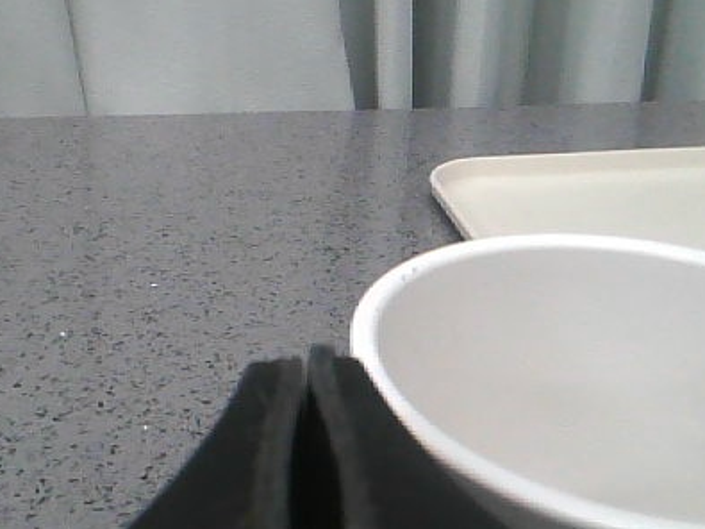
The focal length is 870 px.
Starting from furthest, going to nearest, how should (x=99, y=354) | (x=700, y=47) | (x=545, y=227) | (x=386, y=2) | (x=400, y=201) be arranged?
(x=700, y=47) → (x=386, y=2) → (x=400, y=201) → (x=545, y=227) → (x=99, y=354)

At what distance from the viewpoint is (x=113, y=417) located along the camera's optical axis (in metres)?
0.273

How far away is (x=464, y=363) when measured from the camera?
19.0cm

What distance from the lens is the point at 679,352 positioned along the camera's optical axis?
0.187m

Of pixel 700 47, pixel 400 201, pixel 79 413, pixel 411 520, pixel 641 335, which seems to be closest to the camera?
pixel 411 520

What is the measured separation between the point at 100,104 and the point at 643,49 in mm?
387

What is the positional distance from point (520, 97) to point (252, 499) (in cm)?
59.9

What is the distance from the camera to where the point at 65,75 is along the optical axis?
0.567 metres

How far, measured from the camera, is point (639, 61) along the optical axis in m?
0.641

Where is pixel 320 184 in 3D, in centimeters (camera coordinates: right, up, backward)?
(-1.7, 4.3, -47.2)

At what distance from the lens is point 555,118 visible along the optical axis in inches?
23.73

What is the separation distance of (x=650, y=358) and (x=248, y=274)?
0.208m

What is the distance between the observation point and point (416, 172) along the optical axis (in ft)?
1.619

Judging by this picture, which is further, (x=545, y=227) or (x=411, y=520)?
(x=545, y=227)

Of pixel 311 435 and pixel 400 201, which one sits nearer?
pixel 311 435

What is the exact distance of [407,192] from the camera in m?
0.463

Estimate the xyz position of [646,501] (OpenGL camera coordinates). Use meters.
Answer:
(0.061, -0.049, -0.190)

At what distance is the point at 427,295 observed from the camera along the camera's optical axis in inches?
7.02

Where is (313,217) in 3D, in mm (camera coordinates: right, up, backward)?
(-19, 23, -429)

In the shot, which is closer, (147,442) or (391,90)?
(147,442)

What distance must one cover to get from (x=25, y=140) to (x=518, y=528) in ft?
1.603

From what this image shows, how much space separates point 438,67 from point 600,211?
22.3cm

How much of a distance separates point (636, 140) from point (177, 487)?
0.524m
